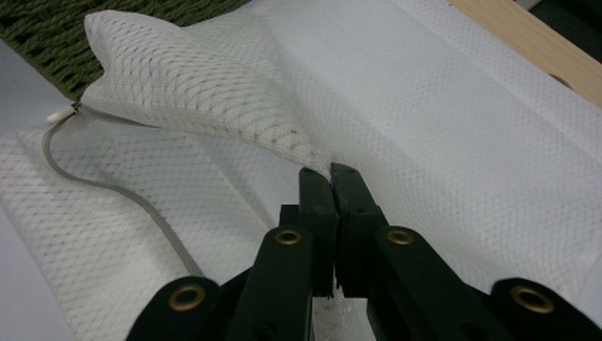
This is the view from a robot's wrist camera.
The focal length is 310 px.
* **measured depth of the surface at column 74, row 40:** 221 millimetres
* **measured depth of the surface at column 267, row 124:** 122 millimetres
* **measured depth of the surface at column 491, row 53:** 325 millimetres
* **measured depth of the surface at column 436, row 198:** 259 millimetres
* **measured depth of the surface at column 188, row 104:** 148 millimetres
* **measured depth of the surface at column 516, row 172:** 275 millimetres
